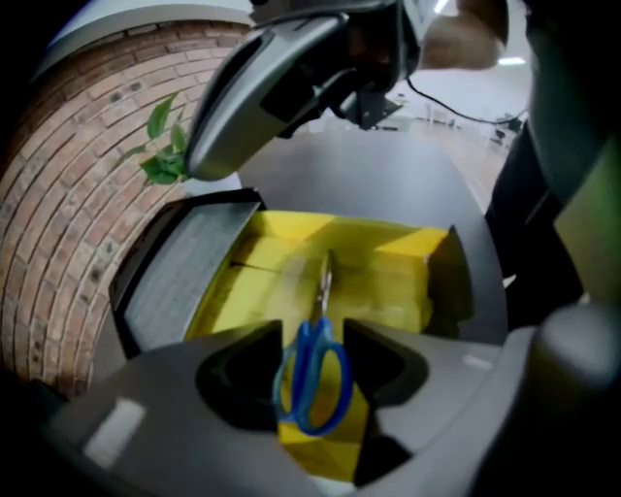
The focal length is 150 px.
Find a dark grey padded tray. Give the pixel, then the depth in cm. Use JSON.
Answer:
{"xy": [180, 273], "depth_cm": 11.8}

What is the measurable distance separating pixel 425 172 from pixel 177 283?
47.4 centimetres

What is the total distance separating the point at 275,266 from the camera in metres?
0.169

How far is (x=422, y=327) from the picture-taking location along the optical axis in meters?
0.108

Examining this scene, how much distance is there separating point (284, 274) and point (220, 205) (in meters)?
0.122

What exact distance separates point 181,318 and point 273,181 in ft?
1.037

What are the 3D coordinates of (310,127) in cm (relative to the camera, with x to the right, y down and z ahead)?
(-0.7, -52.2, 52.4)

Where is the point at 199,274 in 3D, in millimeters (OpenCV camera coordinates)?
(-102, 23, 113)

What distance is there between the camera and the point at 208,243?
134 millimetres

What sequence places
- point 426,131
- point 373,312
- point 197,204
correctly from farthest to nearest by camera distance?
point 426,131, point 197,204, point 373,312

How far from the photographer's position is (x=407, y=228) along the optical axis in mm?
120

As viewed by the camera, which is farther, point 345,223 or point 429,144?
point 429,144

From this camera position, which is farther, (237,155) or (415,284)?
(415,284)

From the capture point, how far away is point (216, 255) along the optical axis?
0.397 feet

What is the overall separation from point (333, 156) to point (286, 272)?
33.0cm

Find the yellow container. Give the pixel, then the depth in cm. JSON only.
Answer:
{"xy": [397, 282], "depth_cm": 13.6}

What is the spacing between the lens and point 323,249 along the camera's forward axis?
0.551 feet

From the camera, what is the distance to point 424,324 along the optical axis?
0.109m

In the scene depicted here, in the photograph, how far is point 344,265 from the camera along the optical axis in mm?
156
